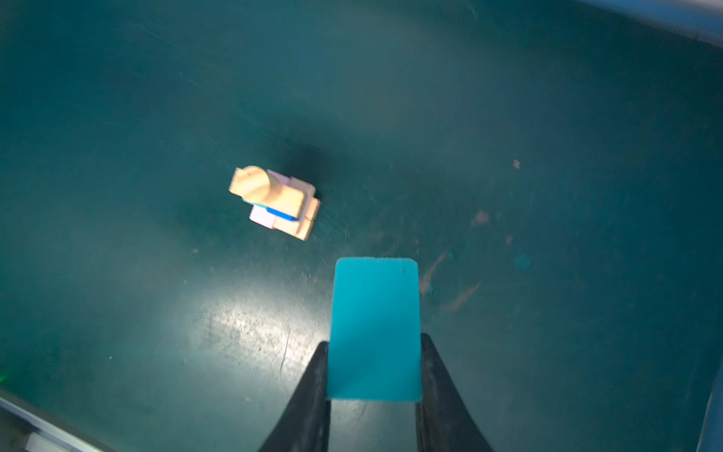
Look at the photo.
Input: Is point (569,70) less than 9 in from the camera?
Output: No.
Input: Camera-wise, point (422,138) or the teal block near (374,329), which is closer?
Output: The teal block near (374,329).
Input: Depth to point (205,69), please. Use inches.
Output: 13.8 in.
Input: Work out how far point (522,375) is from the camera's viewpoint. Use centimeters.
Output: 29.7 cm.
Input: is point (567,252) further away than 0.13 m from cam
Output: Yes.
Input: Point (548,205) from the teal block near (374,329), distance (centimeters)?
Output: 31.5 cm.
